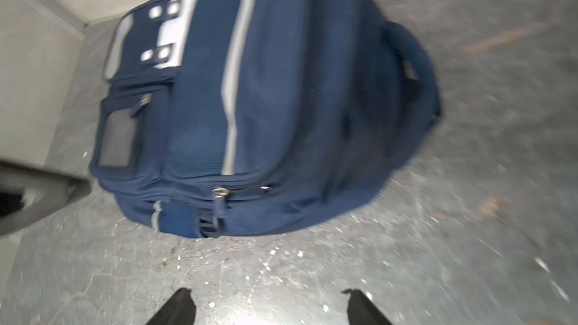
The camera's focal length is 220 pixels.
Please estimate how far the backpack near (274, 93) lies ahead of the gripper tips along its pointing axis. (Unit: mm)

Roughly 126 mm ahead of the tips.

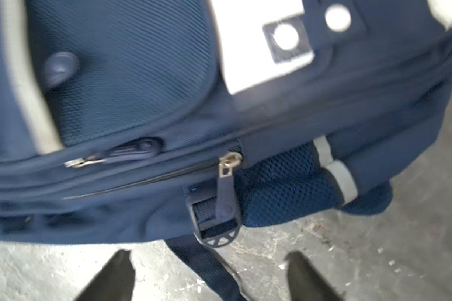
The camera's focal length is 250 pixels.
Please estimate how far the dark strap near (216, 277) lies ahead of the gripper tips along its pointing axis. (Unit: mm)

Roughly 80 mm ahead of the tips.

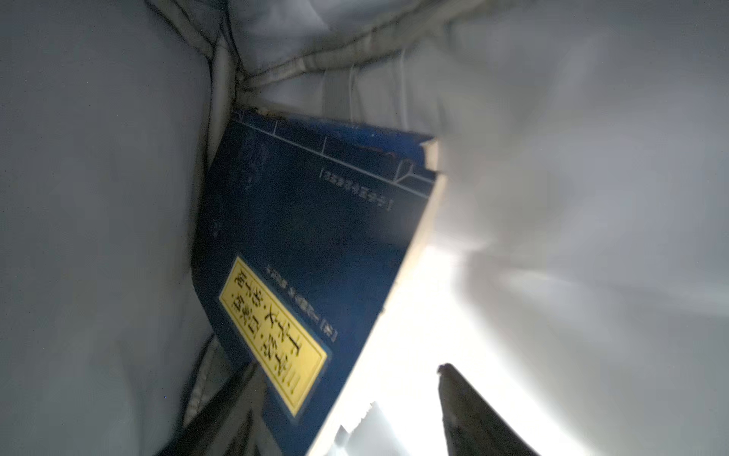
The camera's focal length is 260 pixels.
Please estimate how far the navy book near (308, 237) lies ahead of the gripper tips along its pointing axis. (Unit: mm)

Roughly 55 mm ahead of the tips.

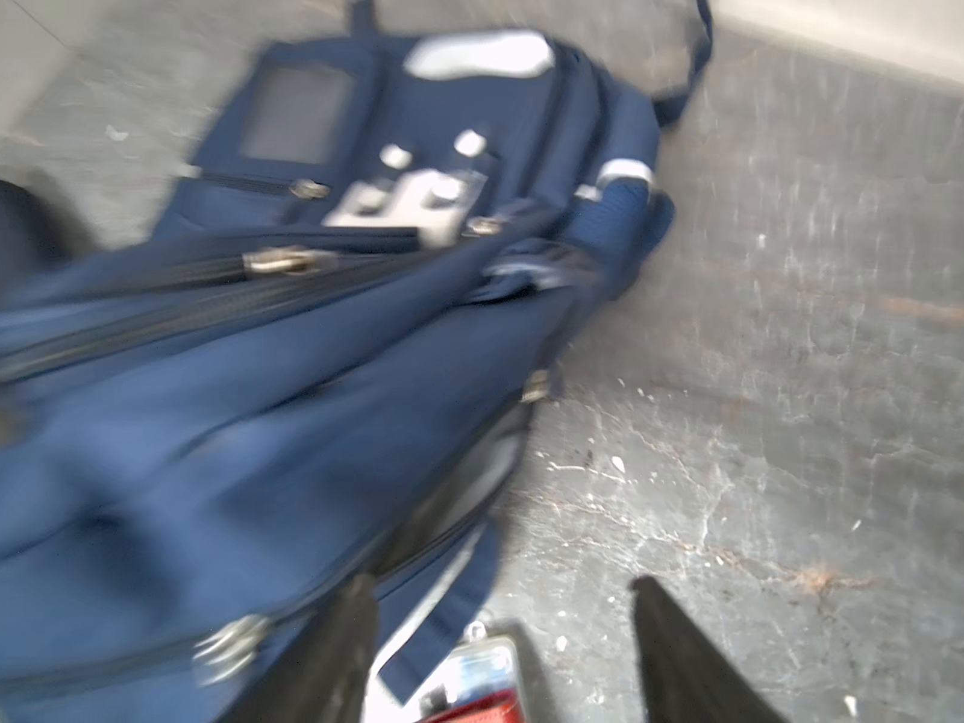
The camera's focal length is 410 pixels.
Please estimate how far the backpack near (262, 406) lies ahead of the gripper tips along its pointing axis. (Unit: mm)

Roughly 33 mm ahead of the tips.

